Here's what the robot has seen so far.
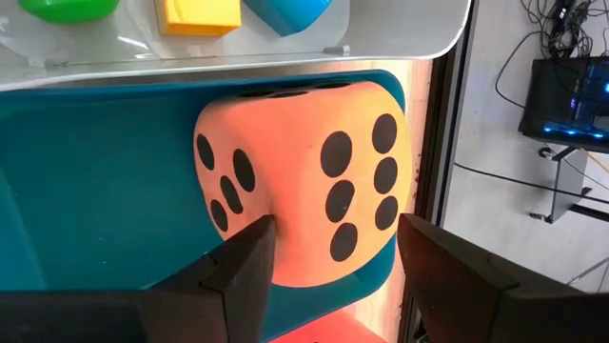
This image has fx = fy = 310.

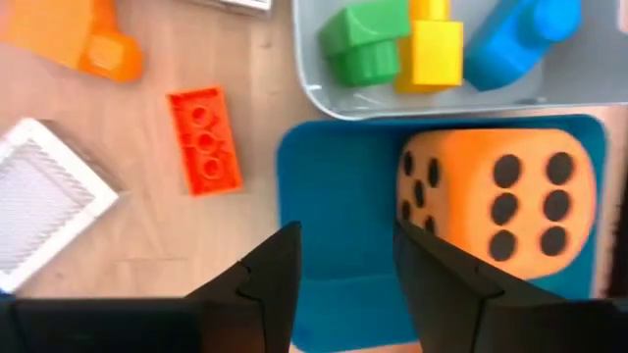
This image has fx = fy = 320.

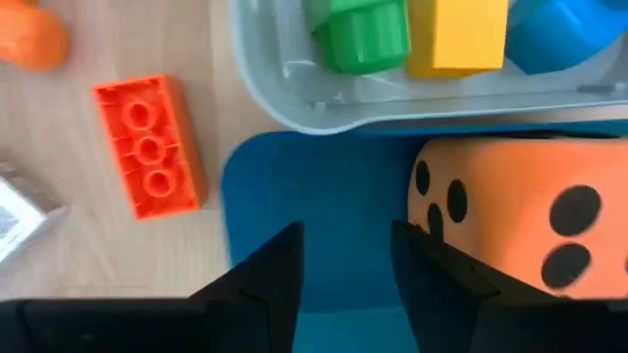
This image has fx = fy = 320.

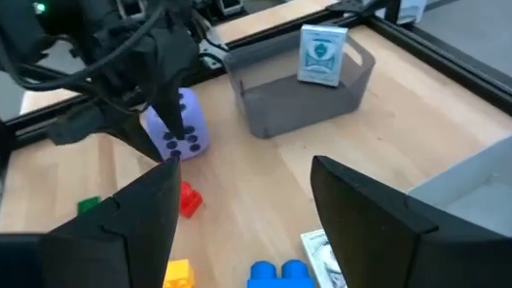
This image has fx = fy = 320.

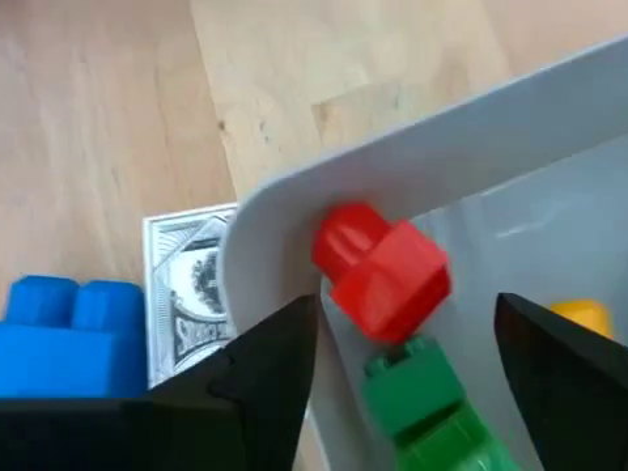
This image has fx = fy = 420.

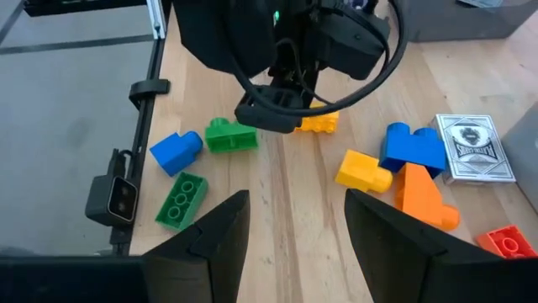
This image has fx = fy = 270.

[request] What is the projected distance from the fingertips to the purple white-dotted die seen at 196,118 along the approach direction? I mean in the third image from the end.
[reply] 0.31m
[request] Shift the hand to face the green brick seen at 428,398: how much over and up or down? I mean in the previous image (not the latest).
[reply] right by 0.01m, down by 0.04m
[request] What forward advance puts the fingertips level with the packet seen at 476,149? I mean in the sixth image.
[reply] 0.20m
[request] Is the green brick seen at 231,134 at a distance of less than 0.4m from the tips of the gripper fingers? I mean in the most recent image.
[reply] yes
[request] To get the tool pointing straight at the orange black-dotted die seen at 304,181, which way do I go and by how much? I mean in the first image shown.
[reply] left by 0.01m, up by 0.02m
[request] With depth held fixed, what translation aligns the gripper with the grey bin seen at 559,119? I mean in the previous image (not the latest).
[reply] right by 0.05m, up by 0.04m
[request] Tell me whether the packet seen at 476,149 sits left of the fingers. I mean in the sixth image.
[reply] no
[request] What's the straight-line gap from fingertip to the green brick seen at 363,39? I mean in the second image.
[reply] 0.10m
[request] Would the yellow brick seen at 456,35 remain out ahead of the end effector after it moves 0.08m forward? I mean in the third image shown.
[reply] no
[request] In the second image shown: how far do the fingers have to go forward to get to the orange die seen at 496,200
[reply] 0.05m
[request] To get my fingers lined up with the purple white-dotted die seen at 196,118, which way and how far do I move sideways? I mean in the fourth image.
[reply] left by 0.04m
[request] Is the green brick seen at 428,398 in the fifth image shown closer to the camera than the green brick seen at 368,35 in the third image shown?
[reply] no
